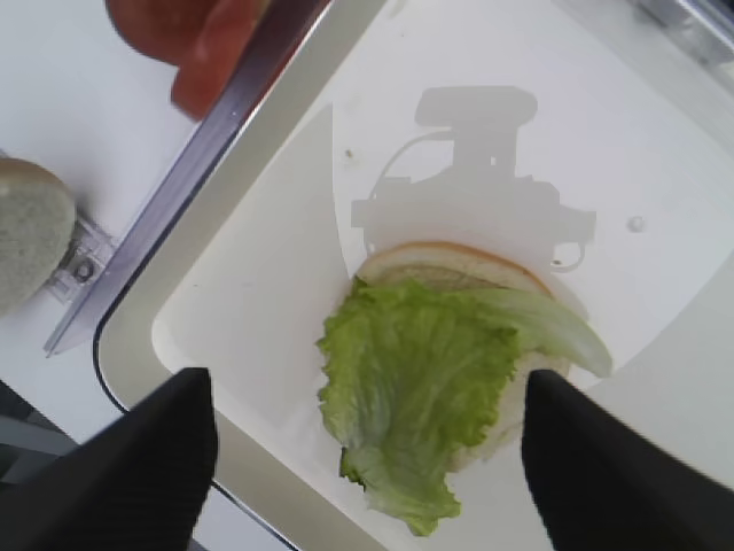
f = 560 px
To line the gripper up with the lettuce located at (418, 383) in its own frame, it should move 16mm right and 31mm down.
